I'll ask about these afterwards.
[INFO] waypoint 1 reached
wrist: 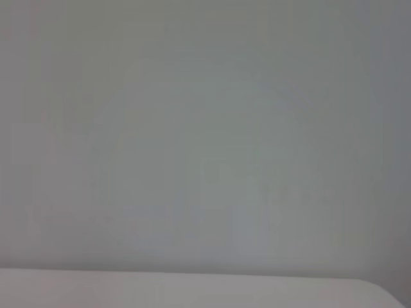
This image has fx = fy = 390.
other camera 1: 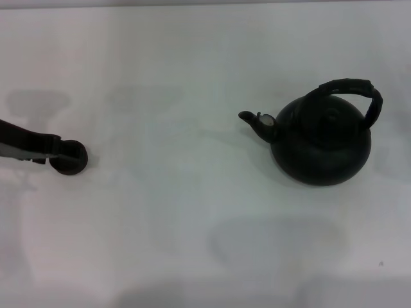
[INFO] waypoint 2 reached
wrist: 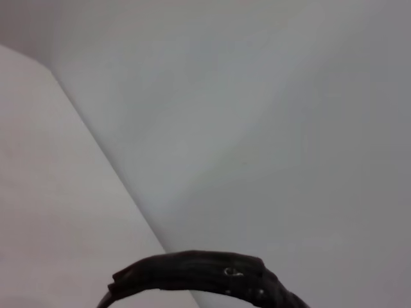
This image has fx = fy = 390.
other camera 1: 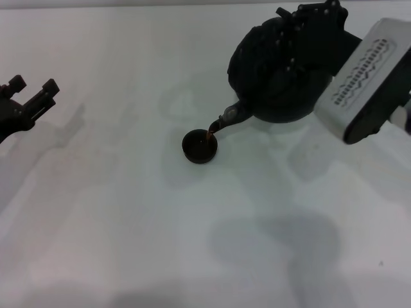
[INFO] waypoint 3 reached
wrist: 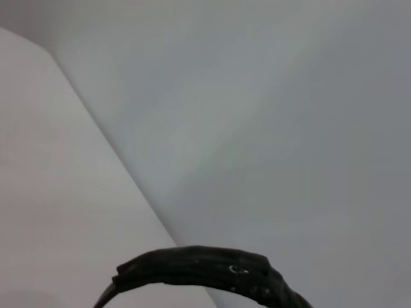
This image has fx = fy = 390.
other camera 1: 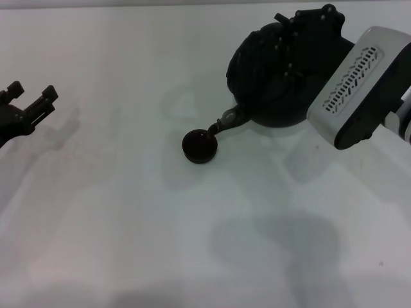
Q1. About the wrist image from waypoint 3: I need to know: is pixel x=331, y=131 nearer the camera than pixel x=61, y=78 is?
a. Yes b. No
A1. a

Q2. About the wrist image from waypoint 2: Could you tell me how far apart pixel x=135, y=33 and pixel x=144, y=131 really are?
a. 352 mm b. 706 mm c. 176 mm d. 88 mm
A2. c

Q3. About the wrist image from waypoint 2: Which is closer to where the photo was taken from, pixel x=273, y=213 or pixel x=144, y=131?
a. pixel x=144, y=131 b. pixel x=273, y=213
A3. b

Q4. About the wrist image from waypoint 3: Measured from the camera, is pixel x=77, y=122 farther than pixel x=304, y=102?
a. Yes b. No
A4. a

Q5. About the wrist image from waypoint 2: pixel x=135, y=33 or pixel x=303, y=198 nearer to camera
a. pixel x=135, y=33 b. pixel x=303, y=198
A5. b

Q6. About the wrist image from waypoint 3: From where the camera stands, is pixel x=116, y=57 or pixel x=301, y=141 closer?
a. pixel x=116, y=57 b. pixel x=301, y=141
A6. b

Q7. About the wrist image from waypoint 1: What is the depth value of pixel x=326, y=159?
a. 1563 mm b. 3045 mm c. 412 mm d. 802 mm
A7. c

